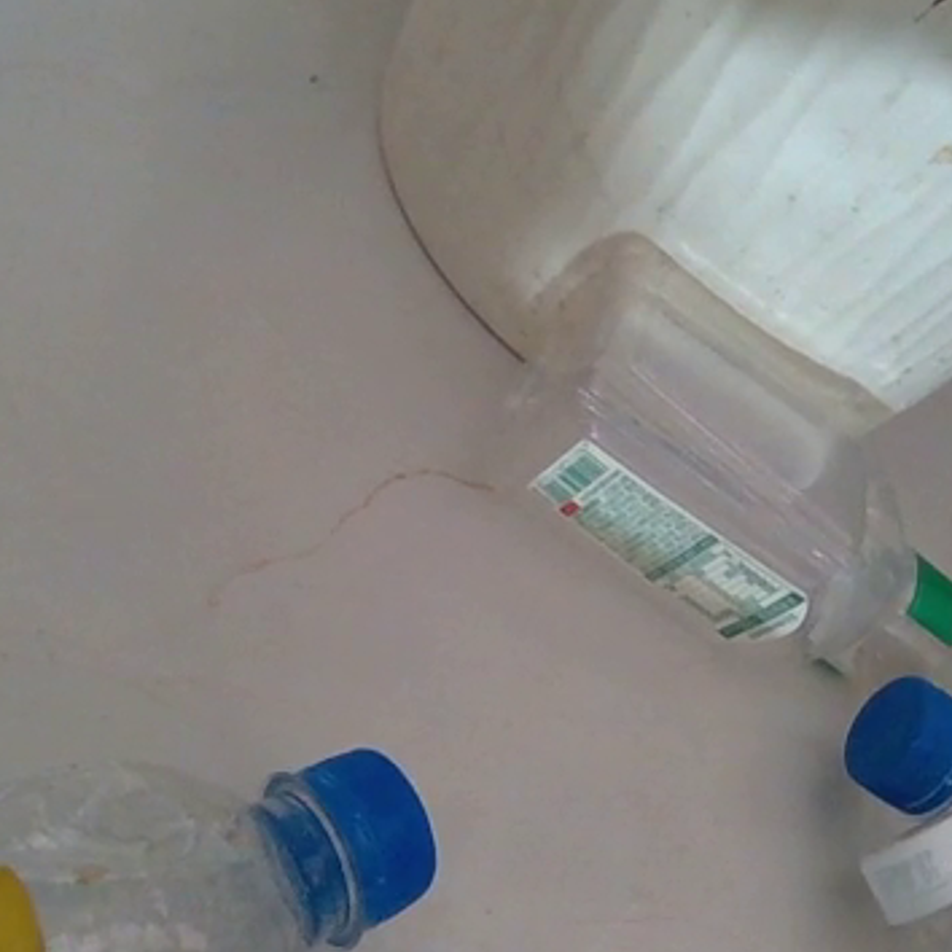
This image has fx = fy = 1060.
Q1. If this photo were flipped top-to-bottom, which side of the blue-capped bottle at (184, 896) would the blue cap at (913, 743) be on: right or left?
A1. right

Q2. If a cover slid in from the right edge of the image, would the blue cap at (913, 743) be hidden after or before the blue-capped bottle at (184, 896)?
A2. before

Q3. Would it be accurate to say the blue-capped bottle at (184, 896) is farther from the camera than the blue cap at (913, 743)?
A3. no

